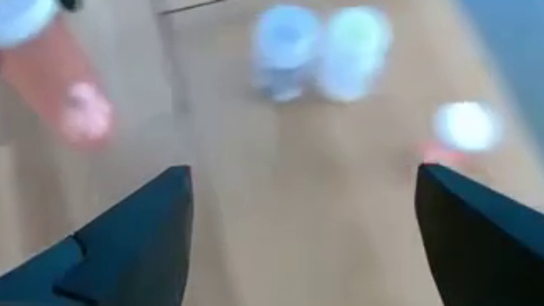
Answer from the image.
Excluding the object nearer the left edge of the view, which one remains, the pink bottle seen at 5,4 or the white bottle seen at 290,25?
the white bottle
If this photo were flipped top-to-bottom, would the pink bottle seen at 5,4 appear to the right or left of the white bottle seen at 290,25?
left
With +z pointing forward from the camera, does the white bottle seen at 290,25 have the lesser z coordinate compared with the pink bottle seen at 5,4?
no
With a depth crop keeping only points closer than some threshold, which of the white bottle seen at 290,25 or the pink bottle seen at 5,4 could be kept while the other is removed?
the pink bottle
